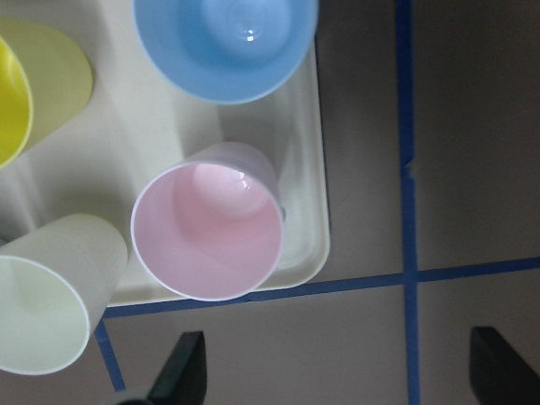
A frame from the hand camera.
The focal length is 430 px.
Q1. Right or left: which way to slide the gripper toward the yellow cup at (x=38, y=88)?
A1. left

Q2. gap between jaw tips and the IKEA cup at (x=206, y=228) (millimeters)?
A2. 144 millimeters

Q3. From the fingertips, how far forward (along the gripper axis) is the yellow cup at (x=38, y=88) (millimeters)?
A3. 48 millimeters

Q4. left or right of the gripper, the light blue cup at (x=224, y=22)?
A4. left

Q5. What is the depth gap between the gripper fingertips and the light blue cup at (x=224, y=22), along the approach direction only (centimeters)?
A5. 10.4 centimeters

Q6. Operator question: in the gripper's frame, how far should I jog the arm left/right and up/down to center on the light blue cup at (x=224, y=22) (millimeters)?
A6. left: 57 millimeters and up: 138 millimeters

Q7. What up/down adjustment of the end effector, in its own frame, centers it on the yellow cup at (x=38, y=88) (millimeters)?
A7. up: 96 millimeters

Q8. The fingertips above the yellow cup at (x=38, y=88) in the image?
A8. no

